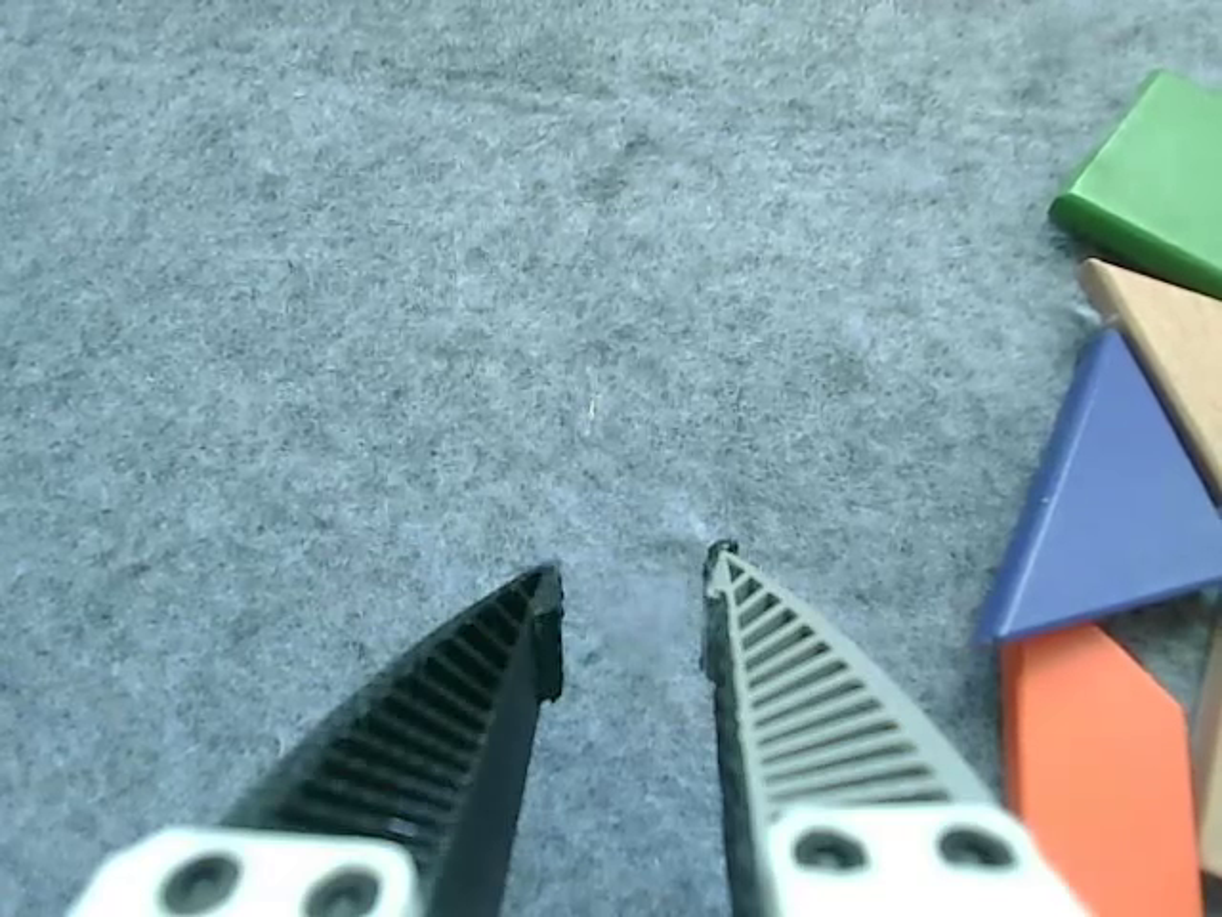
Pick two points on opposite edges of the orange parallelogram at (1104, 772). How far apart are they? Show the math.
True size ≈ 2.6 cm
Opposite edges: (1008, 781), (1188, 766)
Size in the image = √((1188 − 1008)² + (781 − 766)²) = 181 px
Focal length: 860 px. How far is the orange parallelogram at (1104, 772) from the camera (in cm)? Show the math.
Distance from the camera = focal length × true size ÷ size in the image = 860 × 2.6 ÷ 181 = 12.4 cm
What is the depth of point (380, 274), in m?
0.19
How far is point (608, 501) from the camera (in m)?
0.17
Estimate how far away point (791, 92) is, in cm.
18.8
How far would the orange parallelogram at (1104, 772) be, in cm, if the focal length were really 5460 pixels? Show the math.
Distance from the camera = focal length × true size ÷ size in the image = 5460 × 2.6 ÷ 181 = 78.4 cm
